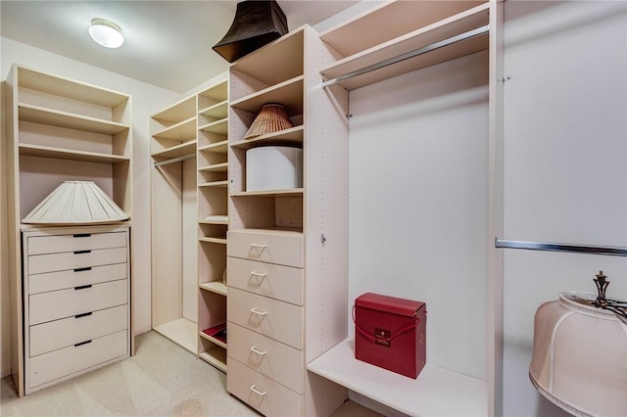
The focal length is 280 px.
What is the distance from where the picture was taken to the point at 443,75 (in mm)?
1464

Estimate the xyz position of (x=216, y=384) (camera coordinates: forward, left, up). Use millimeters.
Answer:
(2029, 700, -1262)

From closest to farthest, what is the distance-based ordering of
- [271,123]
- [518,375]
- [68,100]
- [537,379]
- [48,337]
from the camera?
[537,379]
[518,375]
[271,123]
[48,337]
[68,100]

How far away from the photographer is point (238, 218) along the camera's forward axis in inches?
76.0

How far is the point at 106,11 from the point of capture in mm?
1814

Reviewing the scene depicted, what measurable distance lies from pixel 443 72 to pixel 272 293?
1.49m

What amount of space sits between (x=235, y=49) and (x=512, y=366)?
220 cm

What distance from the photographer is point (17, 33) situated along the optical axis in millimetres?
2082

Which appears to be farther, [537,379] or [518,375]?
[518,375]

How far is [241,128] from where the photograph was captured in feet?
6.50

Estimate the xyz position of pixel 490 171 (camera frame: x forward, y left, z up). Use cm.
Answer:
(105, -65, 14)

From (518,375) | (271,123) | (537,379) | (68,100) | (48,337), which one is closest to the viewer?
(537,379)

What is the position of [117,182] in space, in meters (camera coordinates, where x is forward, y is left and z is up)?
(2.62, 1.82, 0.24)

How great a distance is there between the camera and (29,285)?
6.30ft

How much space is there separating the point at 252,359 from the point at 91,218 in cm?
158

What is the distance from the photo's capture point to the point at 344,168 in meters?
1.77

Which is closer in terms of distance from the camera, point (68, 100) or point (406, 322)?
point (406, 322)

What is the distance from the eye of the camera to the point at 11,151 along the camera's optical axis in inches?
79.4

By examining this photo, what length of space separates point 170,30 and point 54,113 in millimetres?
1050

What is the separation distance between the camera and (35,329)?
6.38 feet

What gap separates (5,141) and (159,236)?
1.34m

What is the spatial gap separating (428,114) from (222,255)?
203cm

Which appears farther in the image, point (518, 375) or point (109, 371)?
point (109, 371)
